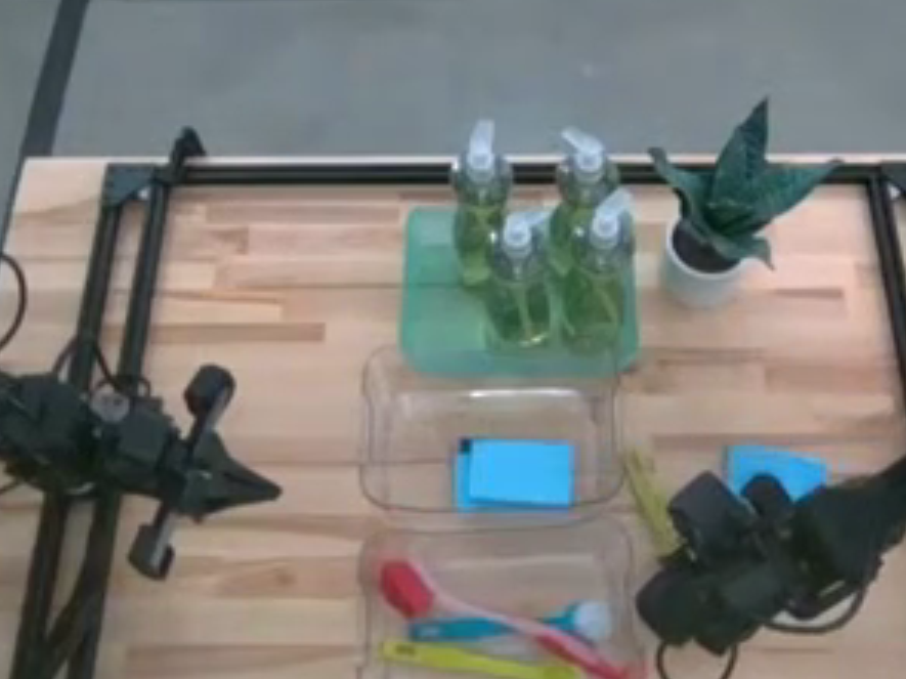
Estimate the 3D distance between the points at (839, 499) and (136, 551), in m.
0.56
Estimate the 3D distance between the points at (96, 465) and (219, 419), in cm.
11.7
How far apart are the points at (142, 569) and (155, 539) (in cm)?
2.6
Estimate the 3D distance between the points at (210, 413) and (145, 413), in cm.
9.0
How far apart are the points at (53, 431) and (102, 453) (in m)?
0.07
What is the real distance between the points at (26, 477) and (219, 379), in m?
0.22
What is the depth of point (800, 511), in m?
0.77
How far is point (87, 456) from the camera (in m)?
0.84
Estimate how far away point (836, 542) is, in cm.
74.8
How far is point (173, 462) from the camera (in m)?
0.87
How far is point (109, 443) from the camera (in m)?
0.84
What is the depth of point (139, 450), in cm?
78.8
